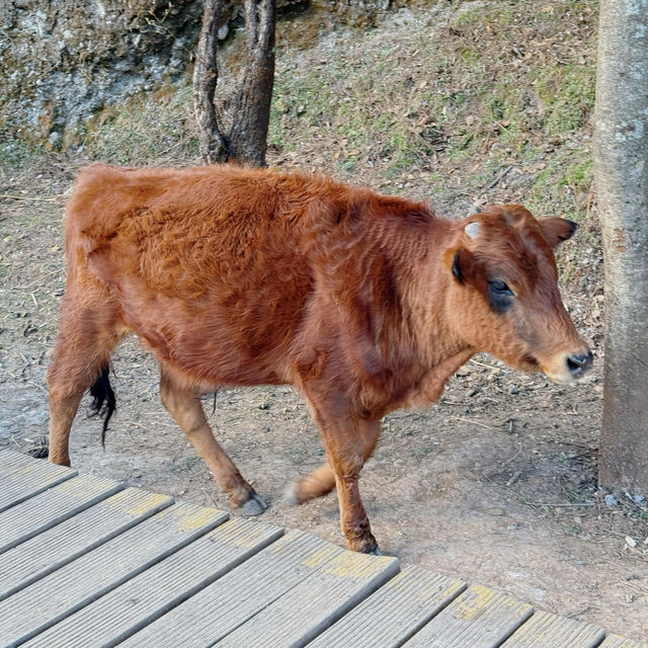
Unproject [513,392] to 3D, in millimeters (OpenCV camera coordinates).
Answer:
(1339, 482, 6234)

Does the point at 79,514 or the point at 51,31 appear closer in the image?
the point at 79,514

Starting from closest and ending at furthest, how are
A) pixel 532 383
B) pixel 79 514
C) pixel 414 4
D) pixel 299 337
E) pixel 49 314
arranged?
pixel 79 514, pixel 299 337, pixel 532 383, pixel 49 314, pixel 414 4

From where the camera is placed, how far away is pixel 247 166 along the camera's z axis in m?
5.14

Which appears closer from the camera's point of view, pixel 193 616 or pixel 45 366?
pixel 193 616

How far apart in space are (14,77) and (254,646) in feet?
32.5

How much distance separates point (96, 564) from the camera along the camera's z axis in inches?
128

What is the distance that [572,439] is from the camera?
18.2ft

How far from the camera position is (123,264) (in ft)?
15.3

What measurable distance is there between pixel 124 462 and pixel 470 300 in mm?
2644

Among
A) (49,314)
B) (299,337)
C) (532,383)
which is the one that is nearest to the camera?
(299,337)

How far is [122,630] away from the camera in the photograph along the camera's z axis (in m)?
2.87

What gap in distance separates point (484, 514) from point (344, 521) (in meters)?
0.87

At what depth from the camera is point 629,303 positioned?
15.7 feet

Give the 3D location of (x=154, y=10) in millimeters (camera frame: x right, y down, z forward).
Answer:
(-2071, -3827, 10797)

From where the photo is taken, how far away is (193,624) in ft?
9.52

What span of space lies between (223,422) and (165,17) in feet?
21.1

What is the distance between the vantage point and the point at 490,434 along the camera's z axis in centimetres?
564

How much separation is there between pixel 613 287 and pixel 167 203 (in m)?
2.46

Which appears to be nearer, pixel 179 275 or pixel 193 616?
pixel 193 616

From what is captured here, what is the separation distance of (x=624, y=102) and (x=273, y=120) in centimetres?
580

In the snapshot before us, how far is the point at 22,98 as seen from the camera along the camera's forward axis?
1095 cm

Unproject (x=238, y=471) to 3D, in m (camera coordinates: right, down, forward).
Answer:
(-0.50, 0.86, 5.14)
